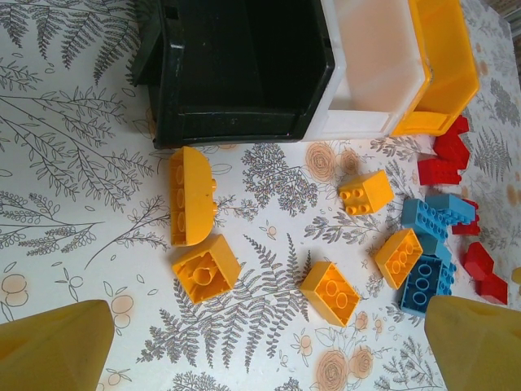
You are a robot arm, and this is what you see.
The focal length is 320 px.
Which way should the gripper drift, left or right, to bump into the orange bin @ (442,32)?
right
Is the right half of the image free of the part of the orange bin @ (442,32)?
no
